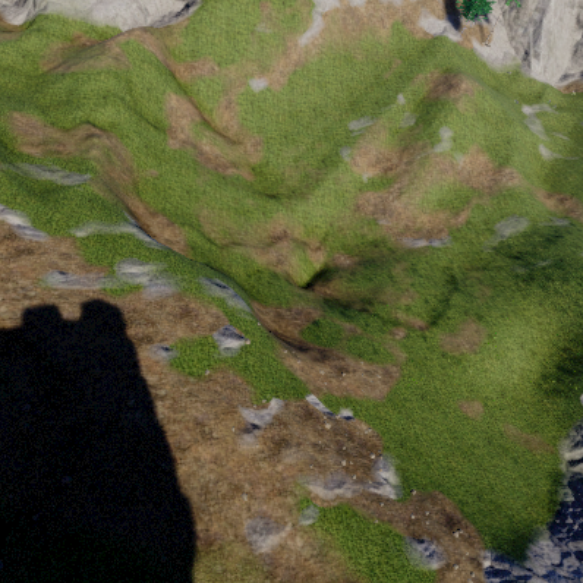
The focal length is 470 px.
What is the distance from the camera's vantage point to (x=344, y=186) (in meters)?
46.0

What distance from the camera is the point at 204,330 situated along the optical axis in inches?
983

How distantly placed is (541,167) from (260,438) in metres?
47.1

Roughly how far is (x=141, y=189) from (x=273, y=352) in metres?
18.0

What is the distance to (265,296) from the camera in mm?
34786

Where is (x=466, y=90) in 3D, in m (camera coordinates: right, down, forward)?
(19.56, -22.45, 50.90)

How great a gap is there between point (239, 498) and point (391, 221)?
1257 inches

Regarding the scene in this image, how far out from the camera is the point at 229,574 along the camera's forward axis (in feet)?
54.8

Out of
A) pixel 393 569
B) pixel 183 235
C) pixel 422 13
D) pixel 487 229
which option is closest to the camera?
pixel 393 569

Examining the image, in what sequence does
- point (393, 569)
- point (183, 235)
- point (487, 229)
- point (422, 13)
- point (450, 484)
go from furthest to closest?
point (422, 13)
point (487, 229)
point (183, 235)
point (450, 484)
point (393, 569)

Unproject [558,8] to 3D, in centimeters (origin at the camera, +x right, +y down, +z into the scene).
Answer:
(3487, -3693, 5872)

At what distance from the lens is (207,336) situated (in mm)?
24731

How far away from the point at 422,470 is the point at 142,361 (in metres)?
15.5

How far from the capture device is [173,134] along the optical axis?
42.1 m

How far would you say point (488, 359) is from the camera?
33.3 metres

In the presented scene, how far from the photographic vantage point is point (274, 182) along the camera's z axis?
4567 centimetres

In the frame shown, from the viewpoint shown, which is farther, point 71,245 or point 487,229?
point 487,229

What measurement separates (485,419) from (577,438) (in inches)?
245

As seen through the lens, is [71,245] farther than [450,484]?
Yes

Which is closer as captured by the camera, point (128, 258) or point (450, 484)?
point (450, 484)

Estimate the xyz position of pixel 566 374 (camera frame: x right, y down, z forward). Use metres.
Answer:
(20.17, 6.05, 33.37)

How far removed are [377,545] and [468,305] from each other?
2245cm

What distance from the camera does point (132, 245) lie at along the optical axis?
28146 mm
